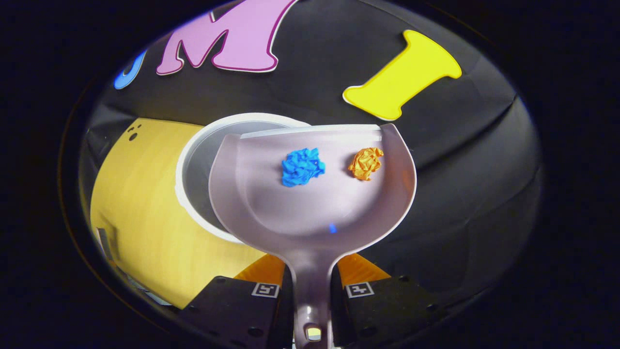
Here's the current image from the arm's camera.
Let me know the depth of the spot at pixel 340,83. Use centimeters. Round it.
Approx. 21 centimeters.
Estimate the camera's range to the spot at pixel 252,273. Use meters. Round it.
Approx. 0.08 meters.
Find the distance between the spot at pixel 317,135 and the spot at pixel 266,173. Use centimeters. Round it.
Approx. 8 centimeters.
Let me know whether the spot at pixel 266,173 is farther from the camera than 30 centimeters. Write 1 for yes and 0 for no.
0
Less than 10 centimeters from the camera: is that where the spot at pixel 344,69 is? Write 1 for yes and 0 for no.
0
